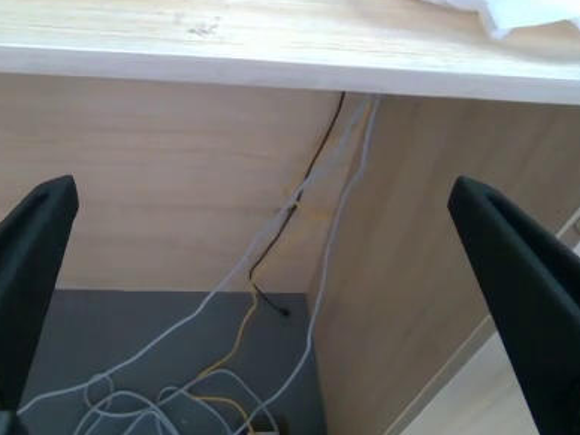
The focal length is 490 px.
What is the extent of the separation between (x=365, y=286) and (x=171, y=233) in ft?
1.43

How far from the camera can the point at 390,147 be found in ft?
2.65

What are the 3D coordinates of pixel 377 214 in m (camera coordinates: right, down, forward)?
(0.141, -0.004, 0.859)

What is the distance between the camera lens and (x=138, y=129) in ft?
2.83

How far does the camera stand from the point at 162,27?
1.042 feet

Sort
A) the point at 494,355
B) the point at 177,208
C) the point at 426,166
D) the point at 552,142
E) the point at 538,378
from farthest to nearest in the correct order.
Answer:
the point at 177,208
the point at 426,166
the point at 494,355
the point at 552,142
the point at 538,378

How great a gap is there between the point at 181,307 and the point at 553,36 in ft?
3.26

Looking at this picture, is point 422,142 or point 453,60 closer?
point 453,60

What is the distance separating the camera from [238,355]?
1.15 metres

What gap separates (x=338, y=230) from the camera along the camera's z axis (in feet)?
3.42

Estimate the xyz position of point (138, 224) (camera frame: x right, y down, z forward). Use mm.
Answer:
(-332, 18, 1041)

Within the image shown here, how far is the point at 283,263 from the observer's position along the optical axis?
1.18 m

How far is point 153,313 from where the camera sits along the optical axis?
1.17 meters

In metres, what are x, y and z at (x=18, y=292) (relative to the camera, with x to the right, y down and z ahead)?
(-0.052, 0.015, 0.090)

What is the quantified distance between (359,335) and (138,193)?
50.7cm

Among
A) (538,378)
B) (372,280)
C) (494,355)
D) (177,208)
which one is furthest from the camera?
(177,208)

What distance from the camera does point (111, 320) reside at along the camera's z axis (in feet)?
3.72

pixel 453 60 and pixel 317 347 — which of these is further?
pixel 317 347

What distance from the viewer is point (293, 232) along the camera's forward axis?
110.6 cm

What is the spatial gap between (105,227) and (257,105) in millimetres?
446

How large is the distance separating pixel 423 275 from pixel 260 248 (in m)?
0.50

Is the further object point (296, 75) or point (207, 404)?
point (207, 404)

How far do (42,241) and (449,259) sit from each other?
600mm
